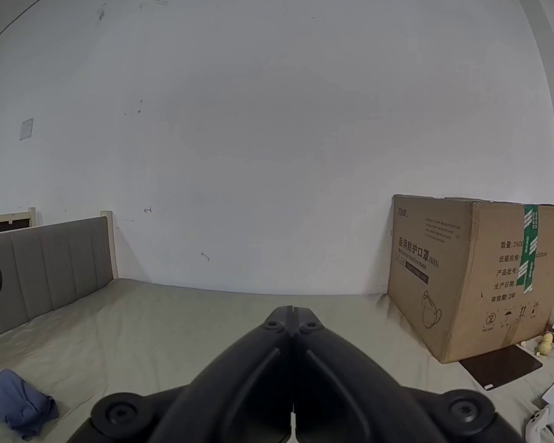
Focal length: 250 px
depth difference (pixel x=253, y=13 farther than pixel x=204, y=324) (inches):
6.9
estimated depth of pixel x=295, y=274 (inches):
47.2
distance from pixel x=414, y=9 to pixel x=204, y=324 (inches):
76.7
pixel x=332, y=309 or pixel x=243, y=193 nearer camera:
pixel x=332, y=309
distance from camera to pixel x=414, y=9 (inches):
37.0
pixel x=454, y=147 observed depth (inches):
41.1
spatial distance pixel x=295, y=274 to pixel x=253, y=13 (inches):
55.9
